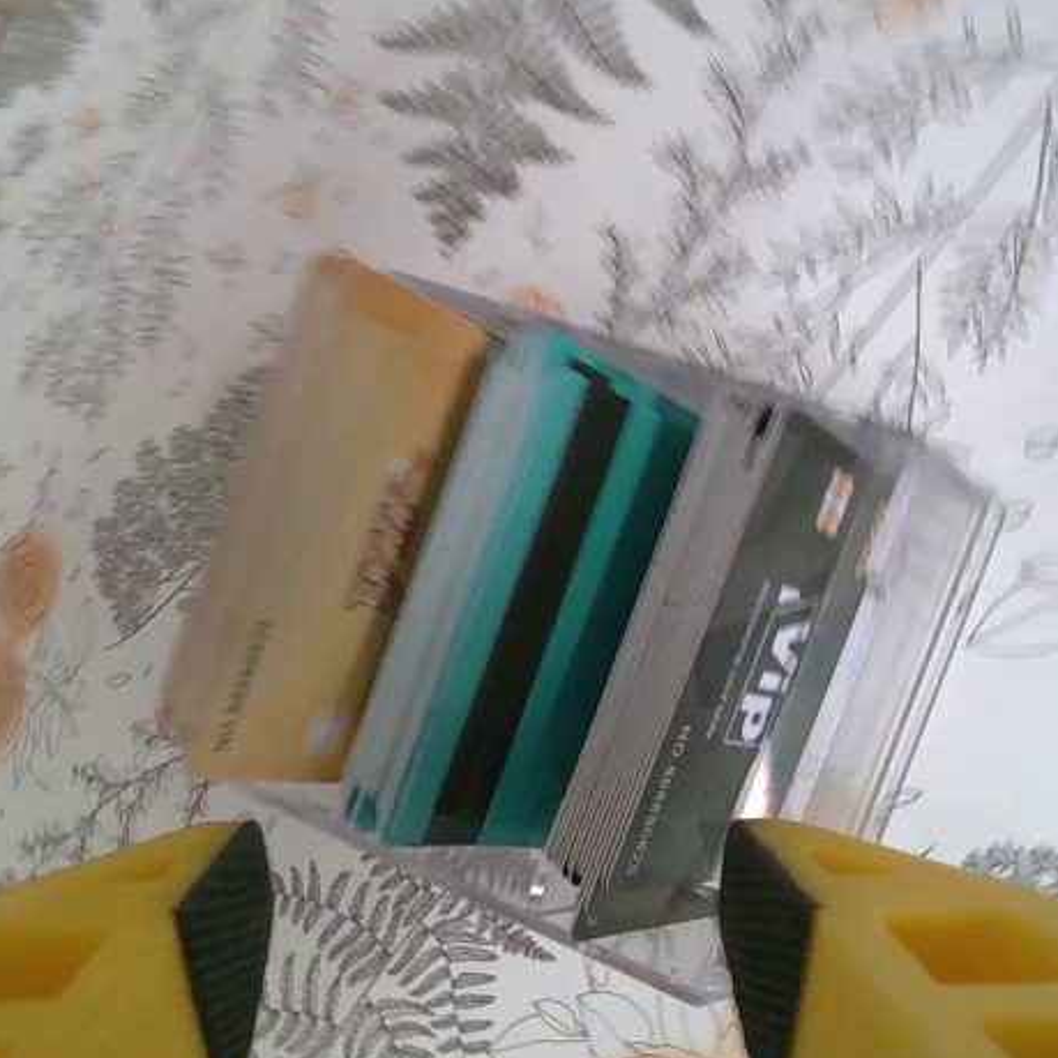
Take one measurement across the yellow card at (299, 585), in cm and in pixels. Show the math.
Actual span ≈ 9.3 cm
Edges: (228, 780), (408, 289)
Span in pixels = √((408 − 228)² + (780 − 289)²) = 523 px
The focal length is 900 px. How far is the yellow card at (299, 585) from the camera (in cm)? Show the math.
Distance from the camera = focal length × actual span ÷ span in pixels = 900 × 9.3 ÷ 523 = 16.0 cm
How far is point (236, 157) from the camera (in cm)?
26.9
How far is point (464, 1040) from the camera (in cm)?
21.3
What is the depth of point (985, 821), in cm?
17.5
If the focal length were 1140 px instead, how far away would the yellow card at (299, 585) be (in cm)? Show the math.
Distance from the camera = focal length × actual span ÷ span in pixels = 1140 × 9.3 ÷ 523 = 20.3 cm
